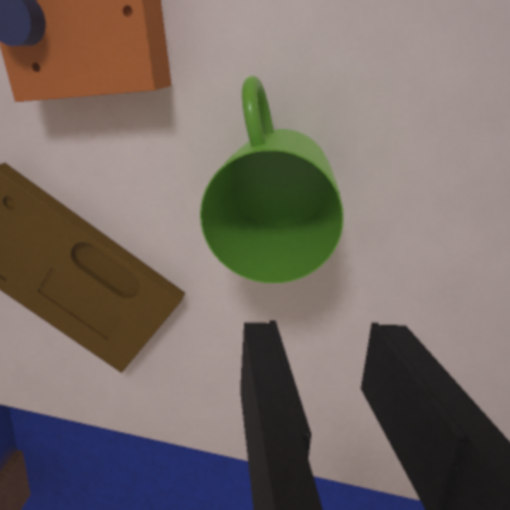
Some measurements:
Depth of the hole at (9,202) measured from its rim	5 mm
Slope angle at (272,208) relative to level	0°
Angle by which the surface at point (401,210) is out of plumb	90°
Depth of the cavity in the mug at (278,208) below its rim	92 mm
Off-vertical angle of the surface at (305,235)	4°
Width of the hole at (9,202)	13 mm
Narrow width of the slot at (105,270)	32 mm
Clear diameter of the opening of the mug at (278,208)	90 mm
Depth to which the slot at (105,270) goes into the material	8 mm
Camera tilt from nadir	26°
